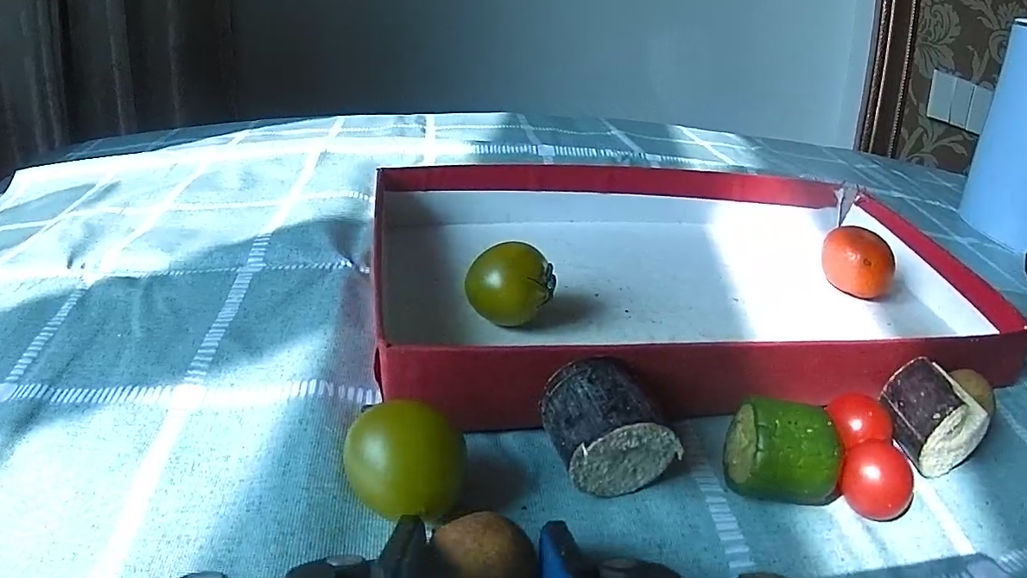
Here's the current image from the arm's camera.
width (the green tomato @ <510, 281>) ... 1.4 in.
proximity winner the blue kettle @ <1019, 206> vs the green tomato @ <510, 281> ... The green tomato.
